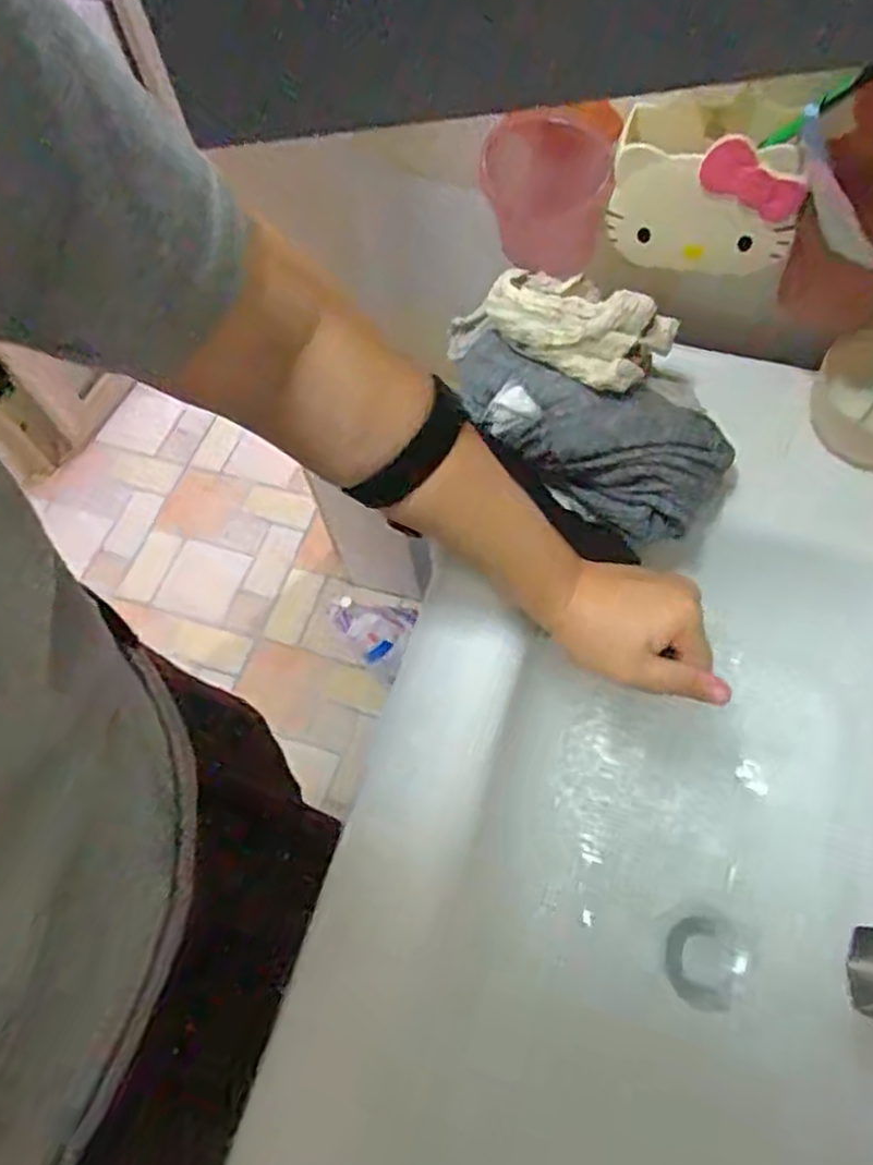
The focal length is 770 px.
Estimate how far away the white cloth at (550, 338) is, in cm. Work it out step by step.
Endpoints: (466, 315), (667, 355)
Real span ~ 14.3 cm
Span in the image = sqrt((667 - 466)**2 + (355 - 315)**2) = 205 px
Distance = focal length * real span / span in the image = 770 * 14.3 / 205 = 53.7 cm
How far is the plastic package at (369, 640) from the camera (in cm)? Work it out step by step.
Endpoints: (331, 613), (408, 642)
Real span ~ 13.7 cm
Span in the image = sqrt((408 - 331)**2 + (642 - 613)**2) = 82 px
Distance = focal length * real span / span in the image = 770 * 13.7 / 82 = 128.6 cm
